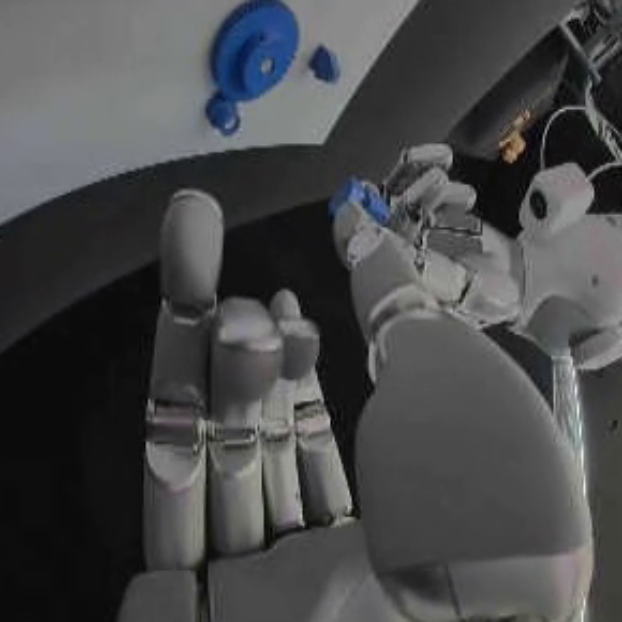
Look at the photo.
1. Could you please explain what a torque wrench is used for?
A torque wrench is used to tighten a nut or bolt to a specific torque.
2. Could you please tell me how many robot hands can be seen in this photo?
Two robot hands.
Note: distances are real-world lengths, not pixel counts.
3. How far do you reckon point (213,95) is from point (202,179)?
3.0 inches
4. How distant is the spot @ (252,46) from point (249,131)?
3.4 inches
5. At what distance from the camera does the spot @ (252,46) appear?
5.8 inches
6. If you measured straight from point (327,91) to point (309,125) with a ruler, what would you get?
1.4 inches
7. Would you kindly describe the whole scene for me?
A pale grey robot hand with its fingers extended fills the foreground, and a second robot hand is on the right near a small blue object. At the upper left, several blue parts, including a round one, rest on a white surface with a dark curved edge. The background is mostly dark, with a small orange item and some cables towards the upper right.
